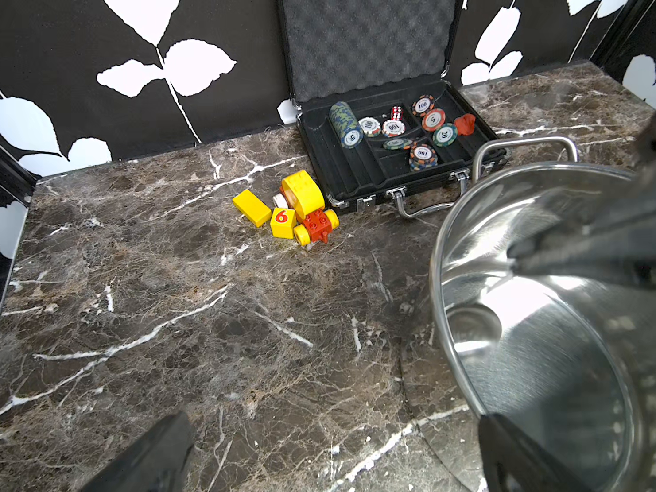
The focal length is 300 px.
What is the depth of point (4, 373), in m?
0.341
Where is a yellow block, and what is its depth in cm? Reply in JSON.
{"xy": [256, 211], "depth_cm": 43.8}
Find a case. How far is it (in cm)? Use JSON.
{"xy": [365, 50], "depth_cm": 49.0}
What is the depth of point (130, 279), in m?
0.400
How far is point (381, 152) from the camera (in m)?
0.488
